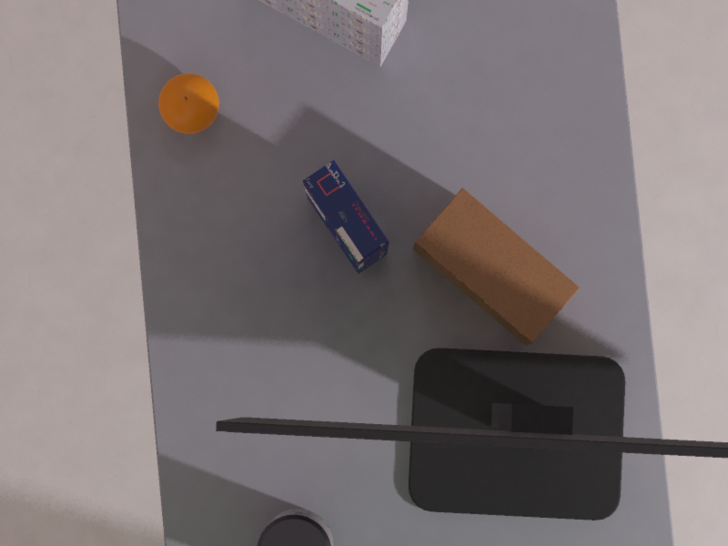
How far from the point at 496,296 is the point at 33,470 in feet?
3.986

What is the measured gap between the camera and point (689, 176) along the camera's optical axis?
2952mm

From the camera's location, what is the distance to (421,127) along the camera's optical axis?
79.70 inches

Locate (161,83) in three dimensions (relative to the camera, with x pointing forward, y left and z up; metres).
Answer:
(2.027, 0.213, 0.200)

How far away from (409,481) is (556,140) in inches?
15.32

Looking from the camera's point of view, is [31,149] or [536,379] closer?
[536,379]

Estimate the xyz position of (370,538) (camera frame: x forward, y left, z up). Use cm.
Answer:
(199.6, -0.7, -27.5)

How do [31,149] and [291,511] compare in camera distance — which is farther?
[31,149]

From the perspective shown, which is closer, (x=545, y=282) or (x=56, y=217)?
(x=545, y=282)

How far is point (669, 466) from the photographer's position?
2.923m

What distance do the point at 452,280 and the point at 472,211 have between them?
0.089 metres

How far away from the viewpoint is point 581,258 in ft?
6.612

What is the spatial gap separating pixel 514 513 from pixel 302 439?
9.16 inches

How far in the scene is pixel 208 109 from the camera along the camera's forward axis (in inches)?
77.83

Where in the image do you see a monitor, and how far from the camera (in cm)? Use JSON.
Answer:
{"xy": [508, 471], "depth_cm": 199.1}

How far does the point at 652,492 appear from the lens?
2000mm

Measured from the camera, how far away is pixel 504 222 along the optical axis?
2.018 m

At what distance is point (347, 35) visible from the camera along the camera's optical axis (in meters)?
1.950
